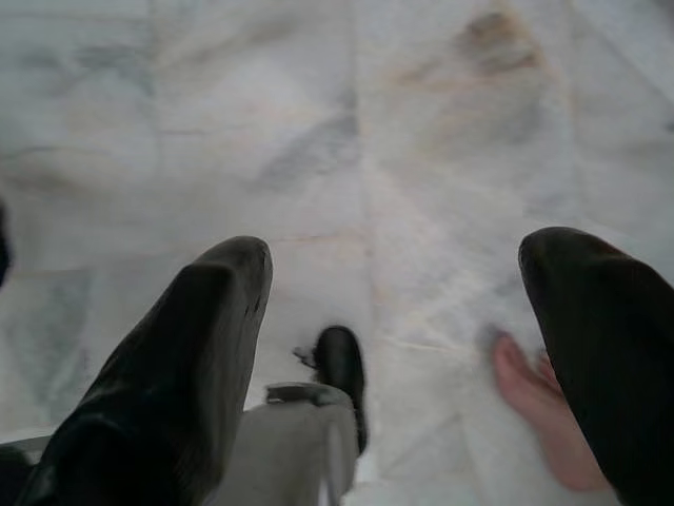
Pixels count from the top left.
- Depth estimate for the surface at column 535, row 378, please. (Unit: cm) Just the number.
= 59.7
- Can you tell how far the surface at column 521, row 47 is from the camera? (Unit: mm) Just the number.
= 636
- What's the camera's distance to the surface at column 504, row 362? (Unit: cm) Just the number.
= 61.8
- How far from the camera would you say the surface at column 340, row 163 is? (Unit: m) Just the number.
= 0.638
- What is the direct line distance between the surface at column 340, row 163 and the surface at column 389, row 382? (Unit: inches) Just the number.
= 13.2
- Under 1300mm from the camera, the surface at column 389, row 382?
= yes
